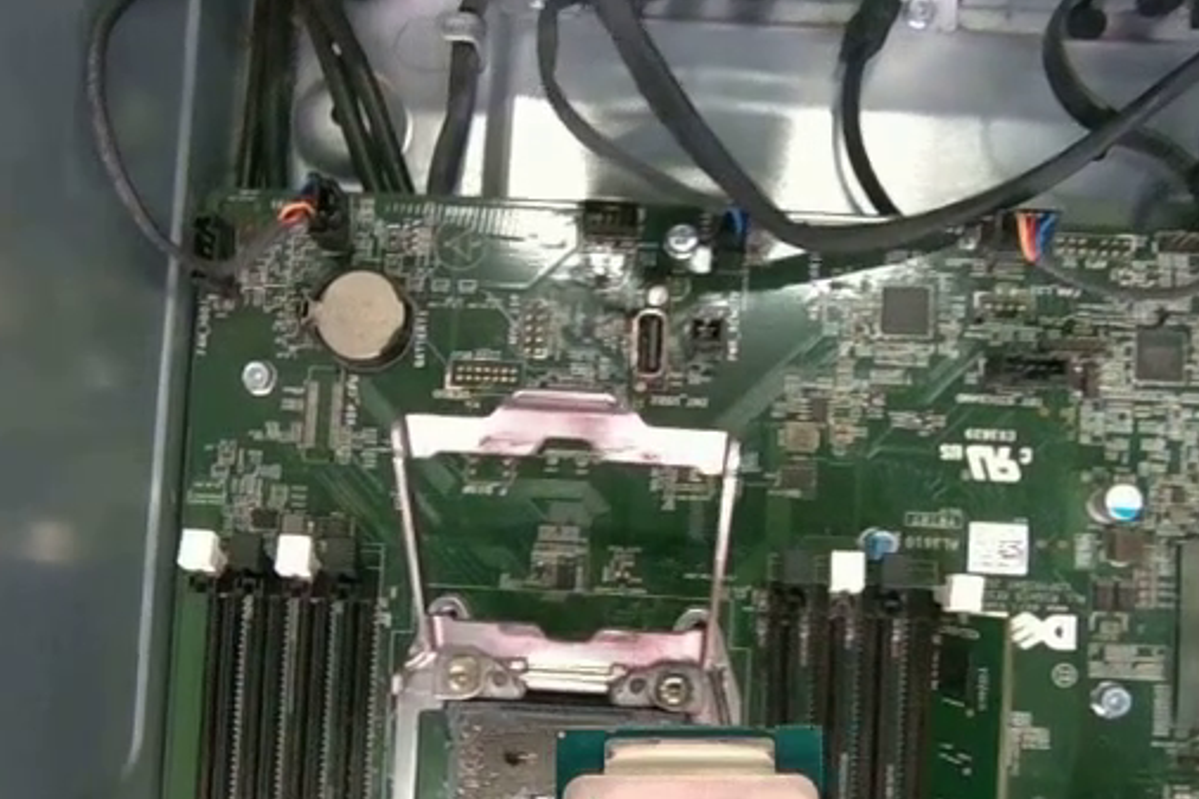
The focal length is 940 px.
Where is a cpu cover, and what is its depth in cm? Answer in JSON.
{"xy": [572, 432], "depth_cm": 20.9}
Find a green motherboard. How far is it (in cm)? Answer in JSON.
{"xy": [1022, 406], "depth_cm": 21.2}
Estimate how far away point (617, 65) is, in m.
0.231
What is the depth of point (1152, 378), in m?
0.212
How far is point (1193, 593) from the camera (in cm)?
20.4
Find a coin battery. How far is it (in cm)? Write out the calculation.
Position in the image: (366, 307)
Opposite edges: (327, 279), (402, 355)
Span in pixels = sqrt((402 - 327)^2 + (355 - 279)^2) = 107 px
Physical span ≈ 2.4 cm
Distance = focal length * physical span / span in pixels = 940 * 2.4 / 107 = 21.1 cm
